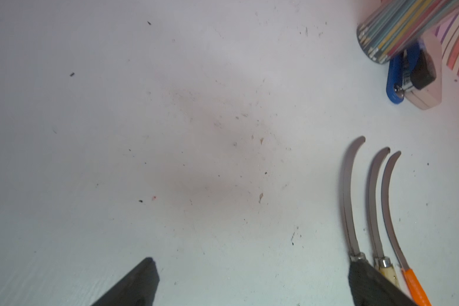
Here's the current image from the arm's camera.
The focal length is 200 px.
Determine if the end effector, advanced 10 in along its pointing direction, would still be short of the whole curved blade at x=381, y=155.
No
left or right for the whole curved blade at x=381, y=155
Right
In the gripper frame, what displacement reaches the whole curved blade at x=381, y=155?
Right: 8.1 in, then down: 1.9 in, then forward: 8.4 in
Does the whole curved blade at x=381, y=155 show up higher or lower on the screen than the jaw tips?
Higher
